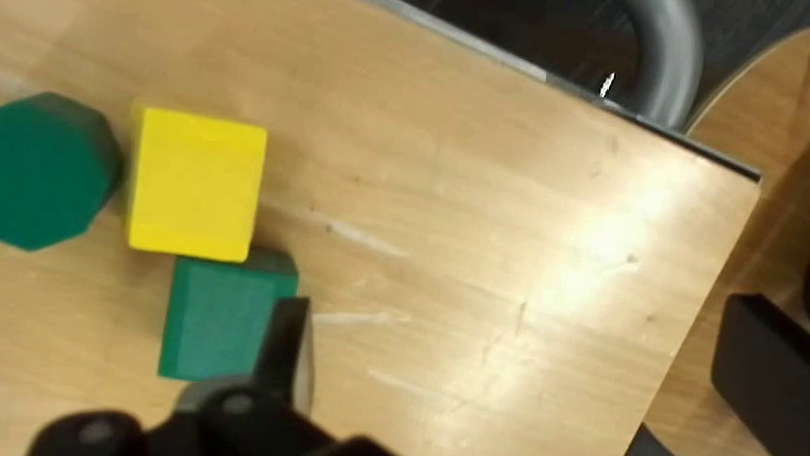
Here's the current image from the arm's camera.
To spot the yellow block at (199, 154) near the end of an edge-to-edge sweep of the photo, should the sweep begin at the right or left edge?

Right

When a scanner sweeps this picture from top to bottom, does it reach the yellow block at (199, 154) later than the green block at (227, 295)?

No

